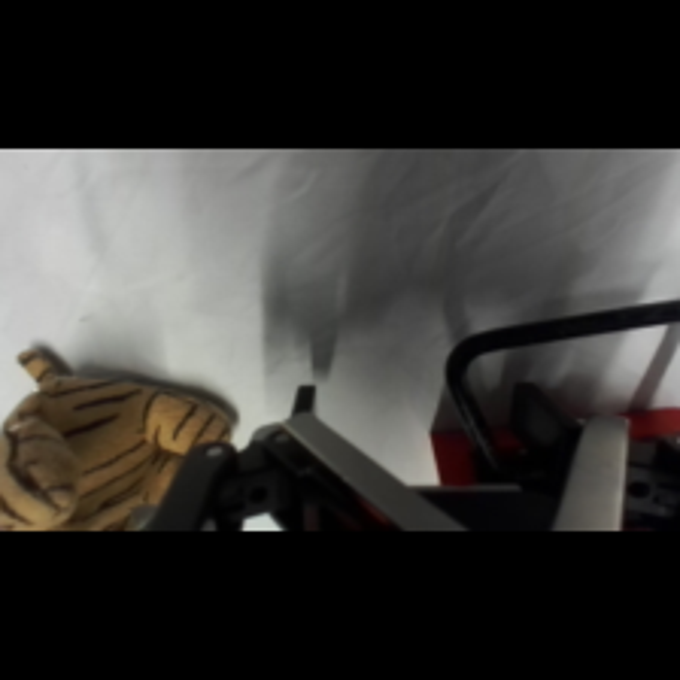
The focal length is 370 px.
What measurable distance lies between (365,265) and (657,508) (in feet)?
0.399

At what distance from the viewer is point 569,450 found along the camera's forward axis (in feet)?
0.362

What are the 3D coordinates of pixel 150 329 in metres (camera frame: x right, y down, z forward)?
(-0.090, -0.007, 0.173)

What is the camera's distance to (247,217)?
5.89 inches

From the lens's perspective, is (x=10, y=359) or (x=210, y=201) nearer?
(x=210, y=201)

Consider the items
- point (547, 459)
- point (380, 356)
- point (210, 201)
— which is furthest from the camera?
point (380, 356)

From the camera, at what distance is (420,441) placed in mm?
189

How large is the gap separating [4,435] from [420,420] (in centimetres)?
16.8

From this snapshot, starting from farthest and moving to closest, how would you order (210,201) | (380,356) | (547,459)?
(380,356) > (210,201) > (547,459)

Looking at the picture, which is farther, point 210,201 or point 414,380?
point 414,380

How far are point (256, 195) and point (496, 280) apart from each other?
10.4 cm

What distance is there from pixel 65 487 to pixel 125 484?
5.9 cm

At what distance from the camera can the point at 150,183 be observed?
0.147 meters

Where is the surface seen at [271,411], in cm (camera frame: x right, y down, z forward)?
(-3.6, 3.4, 18.8)

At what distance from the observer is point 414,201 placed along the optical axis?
14.3 centimetres

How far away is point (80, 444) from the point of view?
154 millimetres

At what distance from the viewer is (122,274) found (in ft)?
0.535

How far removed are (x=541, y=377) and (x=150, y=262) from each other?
0.184 metres

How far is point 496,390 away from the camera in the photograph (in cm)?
17.4

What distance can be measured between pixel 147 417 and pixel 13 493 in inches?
2.23

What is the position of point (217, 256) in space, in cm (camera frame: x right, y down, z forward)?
(-5.3, -3.8, 15.7)

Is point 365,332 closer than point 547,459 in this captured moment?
No

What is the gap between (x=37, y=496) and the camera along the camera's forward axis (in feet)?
0.386
